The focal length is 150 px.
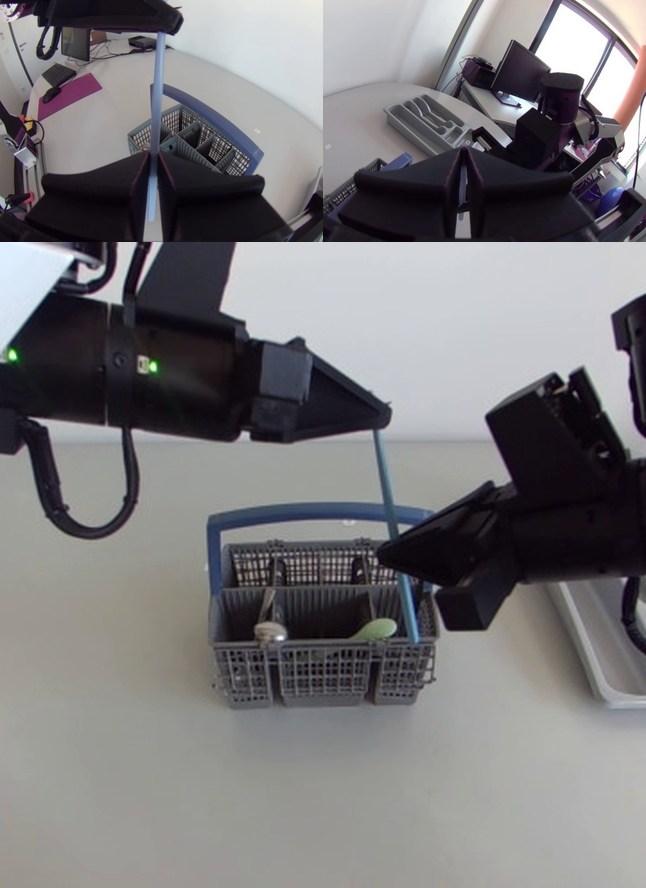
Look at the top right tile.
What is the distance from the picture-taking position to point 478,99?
1.20m

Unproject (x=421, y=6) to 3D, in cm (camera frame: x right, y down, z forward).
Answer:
(-33.8, -64.4, 62.7)

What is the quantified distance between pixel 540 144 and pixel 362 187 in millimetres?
154

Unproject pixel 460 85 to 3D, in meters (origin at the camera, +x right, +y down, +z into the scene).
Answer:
(-0.236, -0.360, 1.483)

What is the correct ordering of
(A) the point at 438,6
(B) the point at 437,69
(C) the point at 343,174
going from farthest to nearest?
1. (B) the point at 437,69
2. (A) the point at 438,6
3. (C) the point at 343,174

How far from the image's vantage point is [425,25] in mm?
776

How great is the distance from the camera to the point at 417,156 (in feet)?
1.56

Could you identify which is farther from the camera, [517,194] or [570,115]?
[570,115]

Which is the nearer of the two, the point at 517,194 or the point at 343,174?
the point at 517,194

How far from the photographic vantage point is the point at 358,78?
0.54 meters

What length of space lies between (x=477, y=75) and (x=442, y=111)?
2.360ft

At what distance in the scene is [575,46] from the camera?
6.199 feet

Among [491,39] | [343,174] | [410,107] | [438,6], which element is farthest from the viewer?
[491,39]

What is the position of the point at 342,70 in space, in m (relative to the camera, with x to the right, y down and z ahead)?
(-0.606, -0.212, 0.418)

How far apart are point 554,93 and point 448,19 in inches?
44.51

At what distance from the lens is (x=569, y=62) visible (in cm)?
201.7

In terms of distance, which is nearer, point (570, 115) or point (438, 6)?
point (570, 115)

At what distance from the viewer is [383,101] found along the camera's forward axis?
586 millimetres

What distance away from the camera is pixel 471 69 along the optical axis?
4.453 ft

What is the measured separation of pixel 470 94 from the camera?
1.31 m

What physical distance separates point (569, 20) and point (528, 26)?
765mm

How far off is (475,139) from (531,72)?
1.36m

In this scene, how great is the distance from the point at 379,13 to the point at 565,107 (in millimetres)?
756
